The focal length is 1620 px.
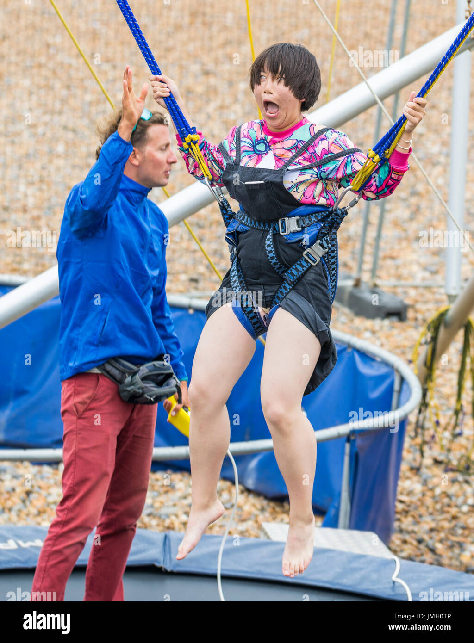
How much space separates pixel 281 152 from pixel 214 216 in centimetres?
1228

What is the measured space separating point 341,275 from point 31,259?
8.94 ft

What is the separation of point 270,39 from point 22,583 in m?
16.5

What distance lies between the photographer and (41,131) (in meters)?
18.4

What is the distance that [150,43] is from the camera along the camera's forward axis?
21.8 m

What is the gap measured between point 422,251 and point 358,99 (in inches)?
406

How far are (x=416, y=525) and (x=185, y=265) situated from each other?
575 cm

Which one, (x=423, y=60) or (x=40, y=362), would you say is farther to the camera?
(x=40, y=362)

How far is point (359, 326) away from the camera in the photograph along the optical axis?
1288cm

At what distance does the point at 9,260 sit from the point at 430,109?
8089 mm

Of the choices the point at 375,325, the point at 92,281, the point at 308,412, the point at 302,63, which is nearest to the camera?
the point at 302,63

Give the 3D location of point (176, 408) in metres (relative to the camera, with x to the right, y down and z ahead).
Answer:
(-0.20, 0.29, 5.34)

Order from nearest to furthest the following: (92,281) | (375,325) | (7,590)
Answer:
(92,281)
(7,590)
(375,325)

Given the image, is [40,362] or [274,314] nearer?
[274,314]

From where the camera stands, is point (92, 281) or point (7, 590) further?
point (7, 590)

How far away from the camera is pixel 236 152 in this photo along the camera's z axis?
4.11m

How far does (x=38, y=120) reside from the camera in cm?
1883

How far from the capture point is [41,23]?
72.4ft

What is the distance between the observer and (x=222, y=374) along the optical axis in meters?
4.07

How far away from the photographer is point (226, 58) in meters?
21.9

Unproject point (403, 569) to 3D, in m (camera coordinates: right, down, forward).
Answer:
(0.73, 1.08, 7.09)

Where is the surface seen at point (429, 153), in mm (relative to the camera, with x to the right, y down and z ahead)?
(2183, -1910, 18406)

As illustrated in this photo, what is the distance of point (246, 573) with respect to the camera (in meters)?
6.94
